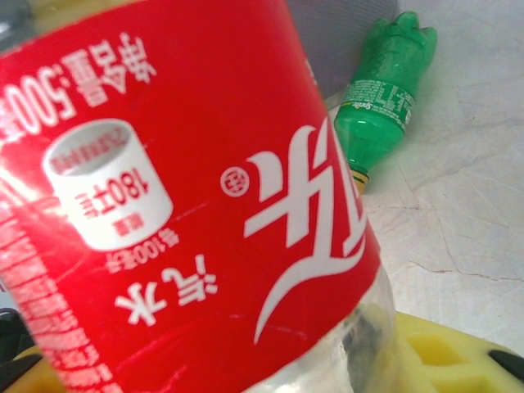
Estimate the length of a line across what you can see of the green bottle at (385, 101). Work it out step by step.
Actual size ≈ 5.6 cm
Edge pixels: (348, 87), (410, 111)
Apparent size = √((410 − 348)² + (111 − 87)²) = 66 px
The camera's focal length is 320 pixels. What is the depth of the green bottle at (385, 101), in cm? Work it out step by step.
Depth = focal length × actual size / apparent size = 320 × 5.6 / 66 = 27.2 cm
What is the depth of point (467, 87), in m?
0.277
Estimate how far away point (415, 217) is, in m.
0.266
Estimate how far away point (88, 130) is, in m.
0.051
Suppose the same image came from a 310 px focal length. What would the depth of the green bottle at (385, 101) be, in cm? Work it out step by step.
Depth = focal length × actual size / apparent size = 310 × 5.6 / 66 = 26.3 cm
